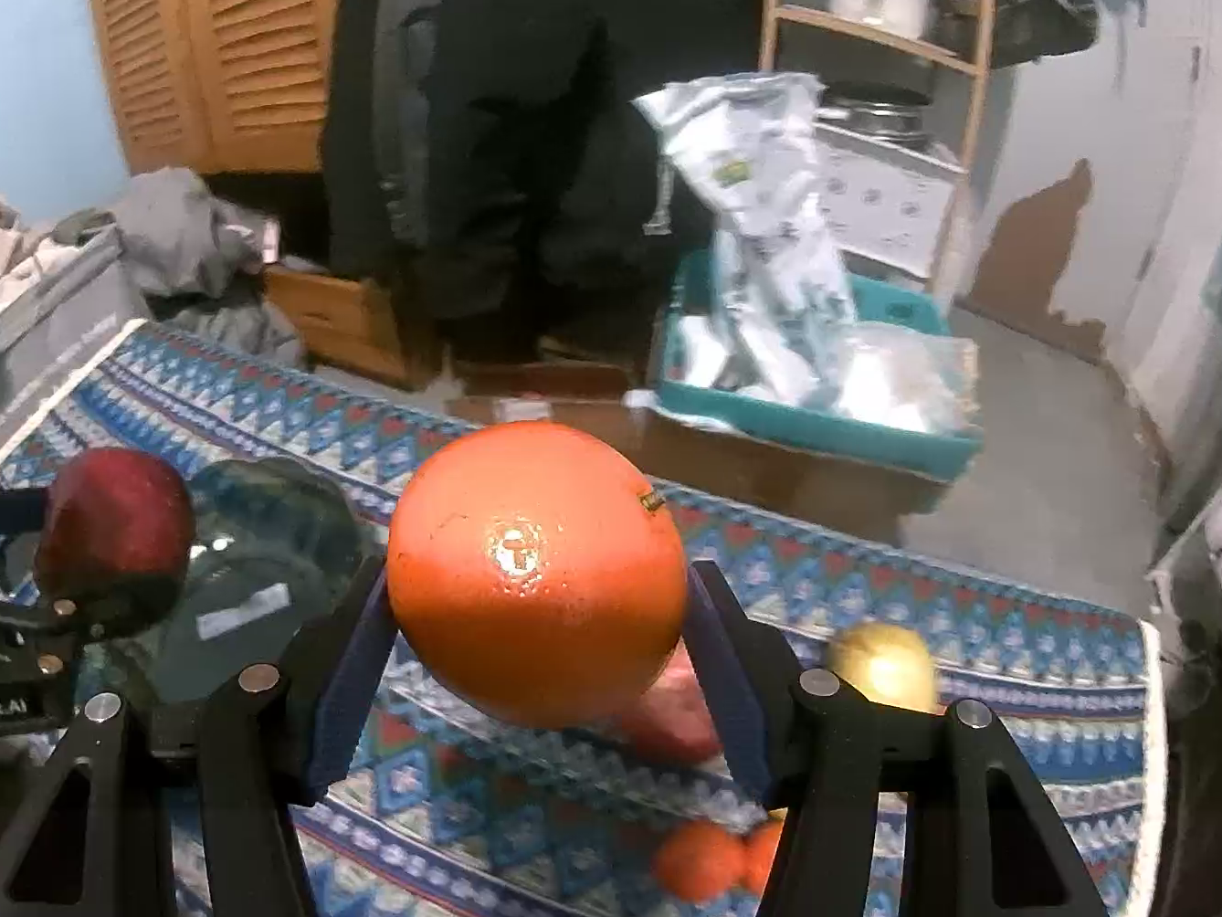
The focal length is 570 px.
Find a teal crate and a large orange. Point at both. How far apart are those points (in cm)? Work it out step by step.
Teal crate: pixel (941, 458), depth ≈ 45.6 cm
Large orange: pixel (535, 561), depth ≈ 9.8 cm
Gap across the image ≈ 39.9 cm
Depth gap = 45.6 - 9.8 = 35.8 cm
Total distance = sqrt(gap across the image^2 + depth gap^2) = sqrt(39.9^2 + 35.8^2) = 53.6 cm
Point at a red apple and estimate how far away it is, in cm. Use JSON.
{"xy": [119, 511], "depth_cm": 15.1}
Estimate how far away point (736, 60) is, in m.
0.546
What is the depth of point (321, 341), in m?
1.014
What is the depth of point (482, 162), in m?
0.529
